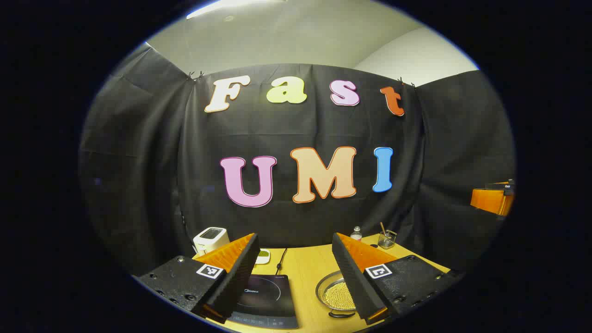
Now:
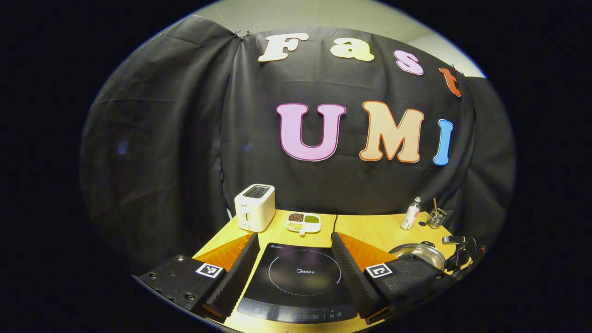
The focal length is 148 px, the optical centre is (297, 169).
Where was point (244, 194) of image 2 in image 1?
[201, 235]
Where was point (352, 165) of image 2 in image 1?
[289, 207]
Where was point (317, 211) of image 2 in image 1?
[268, 247]
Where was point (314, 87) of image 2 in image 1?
[250, 140]
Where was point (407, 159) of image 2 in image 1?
[342, 195]
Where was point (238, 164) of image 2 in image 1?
[195, 210]
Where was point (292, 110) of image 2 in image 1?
[232, 164]
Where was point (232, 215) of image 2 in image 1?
[196, 250]
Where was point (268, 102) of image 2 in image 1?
[214, 154]
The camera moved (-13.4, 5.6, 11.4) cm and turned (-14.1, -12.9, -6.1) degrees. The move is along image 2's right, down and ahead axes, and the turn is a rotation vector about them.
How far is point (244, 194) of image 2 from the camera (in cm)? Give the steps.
Match in image 1: (201, 235)
Lens distortion: too large to triangulate
Estimated depth: about 57.0 cm
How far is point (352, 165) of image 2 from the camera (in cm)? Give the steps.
Match in image 1: (289, 207)
Lens distortion: too large to triangulate
Estimated depth: about 63.0 cm
